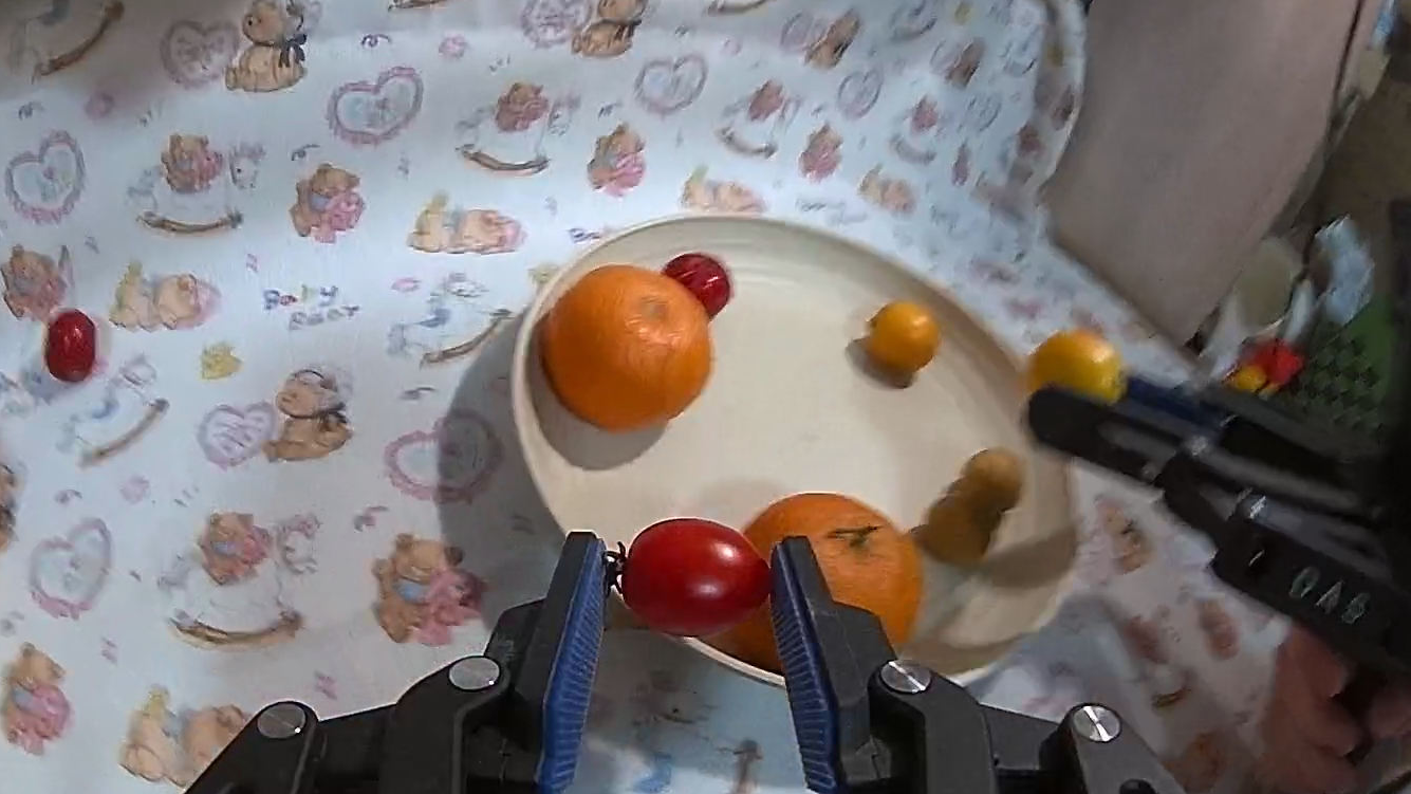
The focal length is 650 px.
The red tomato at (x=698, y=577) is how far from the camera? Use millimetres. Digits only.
114
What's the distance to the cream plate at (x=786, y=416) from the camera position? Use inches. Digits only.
8.7
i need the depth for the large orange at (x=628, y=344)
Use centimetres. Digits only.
17.6
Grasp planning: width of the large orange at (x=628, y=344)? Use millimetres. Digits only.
48
